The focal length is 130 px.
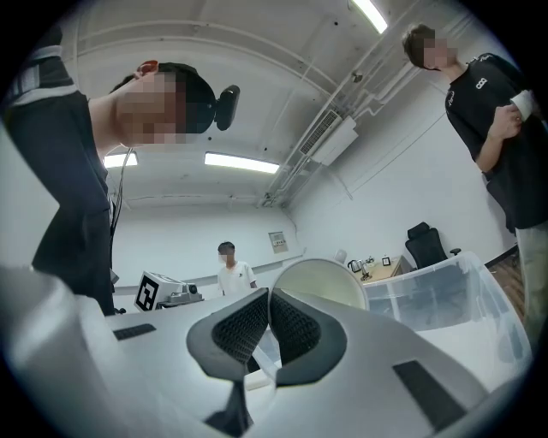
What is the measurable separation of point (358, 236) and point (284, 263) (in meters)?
1.752

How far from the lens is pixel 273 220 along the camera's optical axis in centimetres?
345.8

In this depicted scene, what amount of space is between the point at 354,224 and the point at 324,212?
0.733 metres

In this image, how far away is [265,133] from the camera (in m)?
2.072

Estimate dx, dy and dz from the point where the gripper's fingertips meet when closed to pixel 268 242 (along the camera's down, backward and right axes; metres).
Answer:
(0.451, -2.976, -0.107)

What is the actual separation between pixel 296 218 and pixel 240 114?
278.0 centimetres

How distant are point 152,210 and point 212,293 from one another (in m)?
2.104

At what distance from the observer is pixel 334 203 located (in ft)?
8.611

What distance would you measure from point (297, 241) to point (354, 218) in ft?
5.391

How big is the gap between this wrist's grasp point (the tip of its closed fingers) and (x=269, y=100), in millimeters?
2431

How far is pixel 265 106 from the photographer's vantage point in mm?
1645

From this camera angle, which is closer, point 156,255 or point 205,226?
point 156,255

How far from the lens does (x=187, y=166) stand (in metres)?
2.040

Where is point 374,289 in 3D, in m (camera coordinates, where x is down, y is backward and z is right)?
(0.238, -0.354, 0.354)

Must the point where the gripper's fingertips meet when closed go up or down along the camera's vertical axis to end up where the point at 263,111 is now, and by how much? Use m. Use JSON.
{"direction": "up", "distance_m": 1.824}

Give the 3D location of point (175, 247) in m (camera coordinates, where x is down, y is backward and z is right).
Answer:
(0.492, -2.085, -1.849)

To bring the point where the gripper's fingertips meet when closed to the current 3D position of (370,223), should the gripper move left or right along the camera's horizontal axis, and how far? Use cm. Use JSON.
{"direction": "right", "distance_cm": 174.0}

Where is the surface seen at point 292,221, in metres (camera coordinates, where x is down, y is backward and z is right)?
(0.012, -3.759, 0.562)

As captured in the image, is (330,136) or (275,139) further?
(275,139)

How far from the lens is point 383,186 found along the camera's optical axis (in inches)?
70.05

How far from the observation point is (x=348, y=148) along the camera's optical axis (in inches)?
87.61

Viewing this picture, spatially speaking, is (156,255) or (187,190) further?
(187,190)

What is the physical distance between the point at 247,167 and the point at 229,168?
677 millimetres

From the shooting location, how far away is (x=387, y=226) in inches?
68.66

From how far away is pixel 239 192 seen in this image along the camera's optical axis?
2.846 metres
